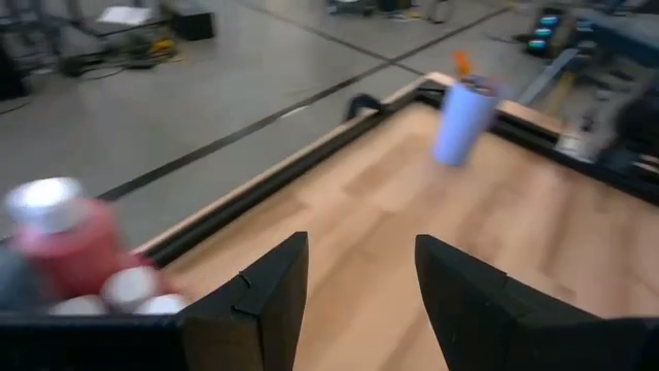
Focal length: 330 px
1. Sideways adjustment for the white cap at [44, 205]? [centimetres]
Roughly 17.5cm left.
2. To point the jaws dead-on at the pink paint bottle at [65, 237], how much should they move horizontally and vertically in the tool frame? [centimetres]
You'd move 17.4cm left and 4.2cm down.
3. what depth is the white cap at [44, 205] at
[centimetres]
18.8cm from the camera.
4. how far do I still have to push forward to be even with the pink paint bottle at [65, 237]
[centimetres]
Close to 8.2cm.
